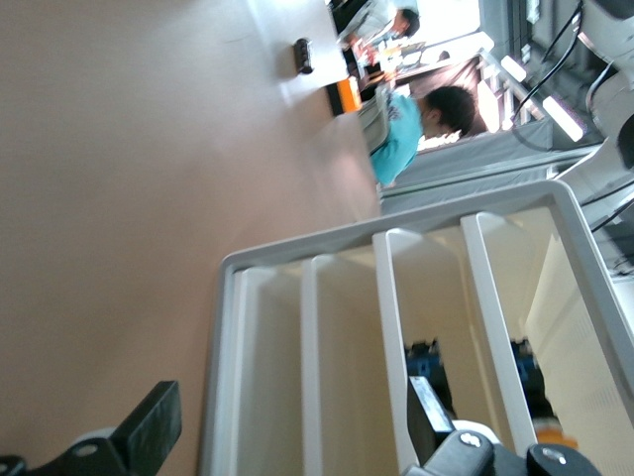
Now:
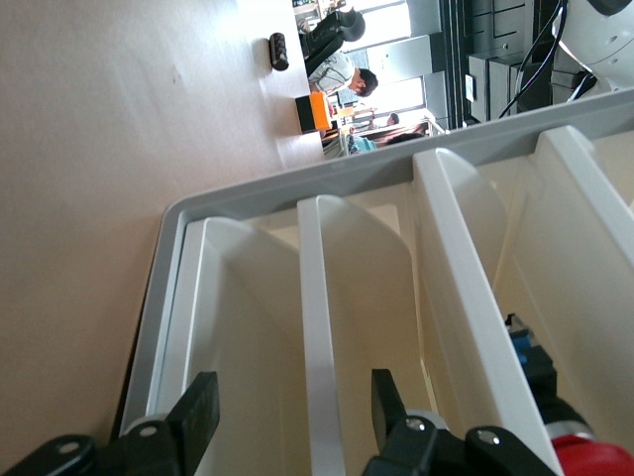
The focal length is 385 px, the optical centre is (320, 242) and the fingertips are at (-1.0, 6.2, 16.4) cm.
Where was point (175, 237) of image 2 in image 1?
[225, 288]
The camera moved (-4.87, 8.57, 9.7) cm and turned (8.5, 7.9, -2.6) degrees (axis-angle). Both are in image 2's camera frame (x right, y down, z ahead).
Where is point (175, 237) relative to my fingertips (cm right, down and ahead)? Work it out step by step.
In image 1: (225, 288)
Lens distortion: small
With the camera's turn undone = (225, 288) rotated by (-8.5, -7.9, 2.6) degrees = (159, 345)
Disparity in y = 345 - 237 = 108 px
Pixels from centre = 345 - 242 = 103 px
Depth = (focal length * move down - pixels from centre * move ahead) / disparity = (385 * 8.57 - 103 * 9.7) / 108 = (3299.45 - 999.1) / 108 = 2300.35 / 108 = 21.3 cm
Right of the camera = (x - centre x) * depth / focal length = (175 - 320) * 21.3 / 385 = -8.0 cm
Down from the camera = (y - centre y) * depth / focal length = (237 - 242) * 21.3 / 385 = -0.3 cm
From the fingertips = (right, down, depth) - fingertips = (-8.0, -0.3, 21.3) - (-1.0, 6.2, 16.4) = (-7.0, -6.5, 4.9) cm
Between the fingers? no
